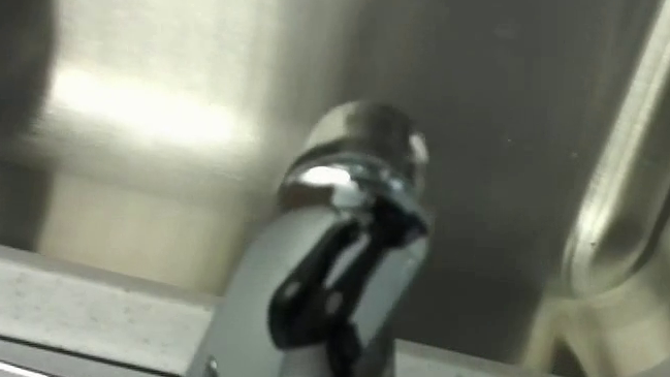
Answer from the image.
- larger camera distance the point at (367, 373) or the point at (164, 11): the point at (164, 11)
- Euclidean the point at (532, 152)–the point at (527, 59): 2.0in
- d(the point at (164, 11), the point at (543, 38)): 7.8in
- which farther the point at (96, 98) or the point at (35, 288): the point at (96, 98)
- 3D distance between the point at (96, 98) and the point at (367, 373): 13.6in
